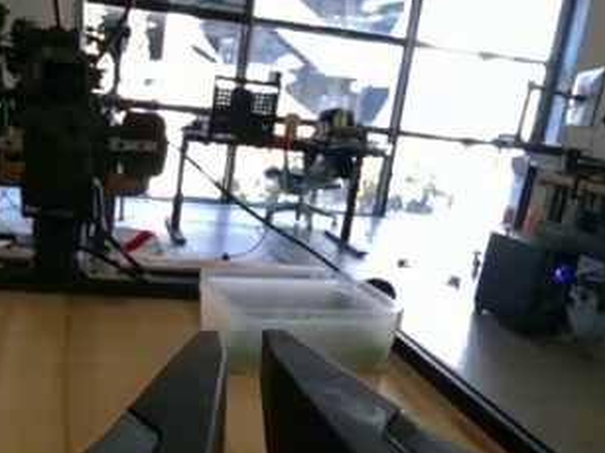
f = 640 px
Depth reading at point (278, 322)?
0.58 m
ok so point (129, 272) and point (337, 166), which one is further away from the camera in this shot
point (337, 166)
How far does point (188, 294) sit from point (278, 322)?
0.21 m
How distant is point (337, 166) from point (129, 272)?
3.93 m
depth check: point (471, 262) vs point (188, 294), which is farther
point (471, 262)
